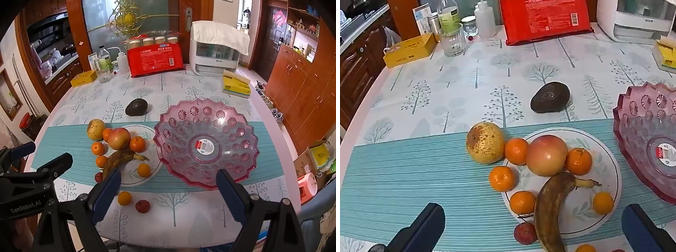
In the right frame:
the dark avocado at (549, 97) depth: 0.396 m.
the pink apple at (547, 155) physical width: 0.059 m.
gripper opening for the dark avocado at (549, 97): 0.078 m.
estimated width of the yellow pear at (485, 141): 0.065 m.
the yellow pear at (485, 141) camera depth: 0.328 m.
